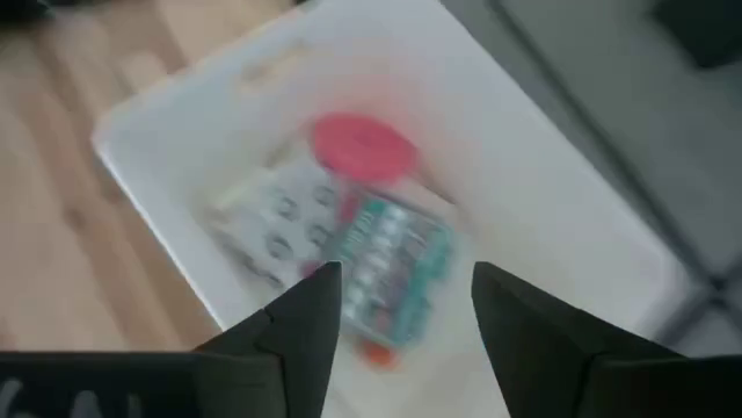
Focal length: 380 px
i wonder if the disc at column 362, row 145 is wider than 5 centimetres yep
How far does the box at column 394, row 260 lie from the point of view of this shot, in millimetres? 435 millimetres
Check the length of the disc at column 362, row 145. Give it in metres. 0.146 metres
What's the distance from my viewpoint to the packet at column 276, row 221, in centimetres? 47.2 centimetres
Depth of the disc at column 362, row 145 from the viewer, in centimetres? 46.0 centimetres
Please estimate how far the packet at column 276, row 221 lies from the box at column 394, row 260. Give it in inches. 6.2 inches
